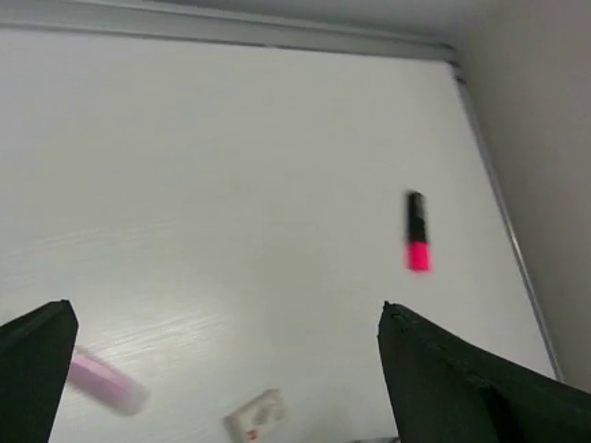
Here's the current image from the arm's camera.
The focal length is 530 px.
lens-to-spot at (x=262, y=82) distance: 60.9 cm.
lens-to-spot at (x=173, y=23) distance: 56.4 cm.
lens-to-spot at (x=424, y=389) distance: 11.2 cm.
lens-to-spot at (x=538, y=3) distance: 86.2 cm.
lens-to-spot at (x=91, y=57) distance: 48.2 cm.
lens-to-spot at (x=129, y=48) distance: 51.1 cm.
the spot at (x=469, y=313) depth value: 72.4 cm.
